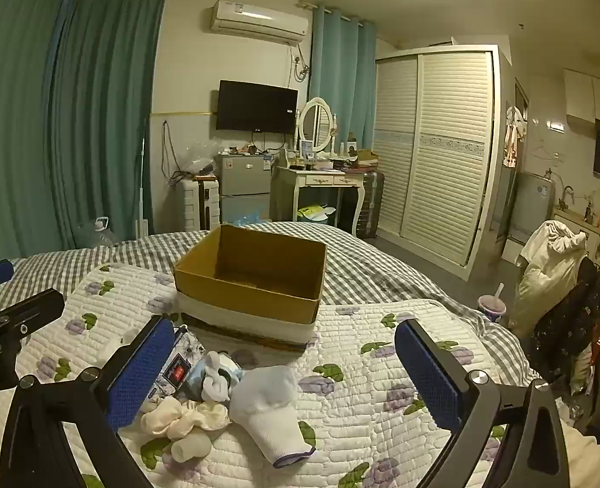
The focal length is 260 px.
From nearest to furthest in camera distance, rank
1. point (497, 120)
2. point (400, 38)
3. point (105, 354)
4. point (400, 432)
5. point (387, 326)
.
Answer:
point (400, 432)
point (105, 354)
point (387, 326)
point (497, 120)
point (400, 38)

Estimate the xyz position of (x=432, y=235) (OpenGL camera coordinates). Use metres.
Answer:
(1.252, 0.076, -2.274)

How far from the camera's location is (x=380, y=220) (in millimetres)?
2824

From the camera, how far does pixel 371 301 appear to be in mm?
526

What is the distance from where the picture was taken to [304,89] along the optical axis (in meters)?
2.252

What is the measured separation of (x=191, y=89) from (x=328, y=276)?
2.012 m

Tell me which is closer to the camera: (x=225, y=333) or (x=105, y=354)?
(x=105, y=354)

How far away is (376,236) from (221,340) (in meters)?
2.613

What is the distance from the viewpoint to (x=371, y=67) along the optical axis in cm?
238.9

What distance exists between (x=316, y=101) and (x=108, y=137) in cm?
188.8

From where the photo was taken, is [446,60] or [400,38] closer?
[446,60]

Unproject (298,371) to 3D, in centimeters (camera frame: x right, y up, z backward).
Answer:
(-0.1, -18.3, -34.9)

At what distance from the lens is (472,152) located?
1759 mm

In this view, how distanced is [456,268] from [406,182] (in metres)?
0.975

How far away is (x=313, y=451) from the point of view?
0.678 ft

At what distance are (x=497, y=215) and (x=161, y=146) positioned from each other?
3.024m

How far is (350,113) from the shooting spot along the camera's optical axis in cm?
249.6

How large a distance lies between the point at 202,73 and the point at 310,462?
239.9 centimetres

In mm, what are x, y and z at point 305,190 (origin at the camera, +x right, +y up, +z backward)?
(51, 491, -2389)

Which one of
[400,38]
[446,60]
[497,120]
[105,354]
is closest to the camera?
[105,354]

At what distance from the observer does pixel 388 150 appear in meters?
2.598

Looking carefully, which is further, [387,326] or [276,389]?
[387,326]

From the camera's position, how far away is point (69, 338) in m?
0.291
